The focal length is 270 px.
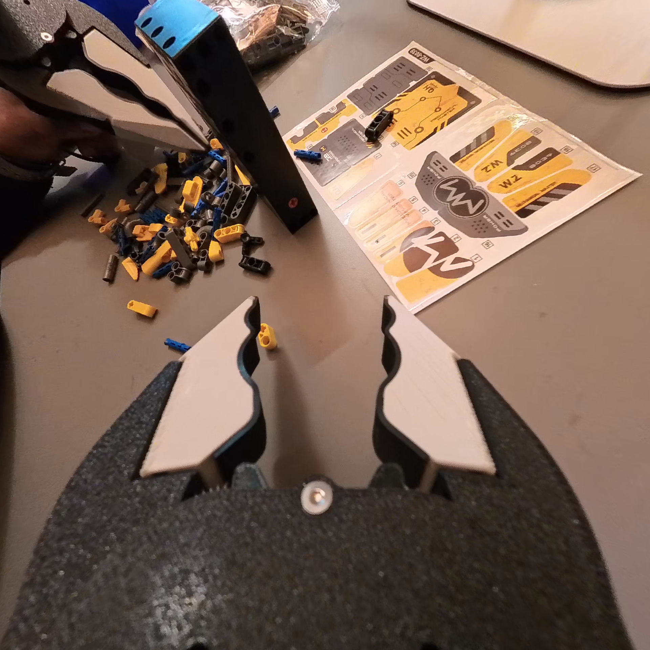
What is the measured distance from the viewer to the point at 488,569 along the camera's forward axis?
4.3cm

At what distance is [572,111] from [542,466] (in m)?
0.204

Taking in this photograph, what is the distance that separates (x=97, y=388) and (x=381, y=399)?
22.5 centimetres

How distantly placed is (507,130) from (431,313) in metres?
0.126

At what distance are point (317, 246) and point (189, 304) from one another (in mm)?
103

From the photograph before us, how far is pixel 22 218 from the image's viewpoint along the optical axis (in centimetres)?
31.5

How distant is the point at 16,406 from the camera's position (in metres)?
0.225

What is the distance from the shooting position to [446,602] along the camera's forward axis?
0.132ft

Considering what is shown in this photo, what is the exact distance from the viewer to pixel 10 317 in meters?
0.270

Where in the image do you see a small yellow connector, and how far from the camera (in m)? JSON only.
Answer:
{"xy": [268, 336], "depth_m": 0.163}

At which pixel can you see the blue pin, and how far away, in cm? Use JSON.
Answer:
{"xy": [176, 344], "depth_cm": 18.7}

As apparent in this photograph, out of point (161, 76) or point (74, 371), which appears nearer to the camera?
point (74, 371)

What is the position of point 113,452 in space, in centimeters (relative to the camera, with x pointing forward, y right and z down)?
(6.4, -4.9, 3.0)

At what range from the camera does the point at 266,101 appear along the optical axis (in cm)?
25.2

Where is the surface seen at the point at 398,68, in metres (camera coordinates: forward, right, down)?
(0.212, 0.057, -0.200)

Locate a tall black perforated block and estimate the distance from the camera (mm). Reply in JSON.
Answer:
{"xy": [245, 133], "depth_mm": 129}

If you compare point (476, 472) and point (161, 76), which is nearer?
point (476, 472)

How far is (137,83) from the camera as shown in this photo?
211mm

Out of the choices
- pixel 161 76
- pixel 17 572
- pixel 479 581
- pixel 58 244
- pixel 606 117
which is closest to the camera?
pixel 479 581

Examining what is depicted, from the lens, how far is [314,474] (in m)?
0.138
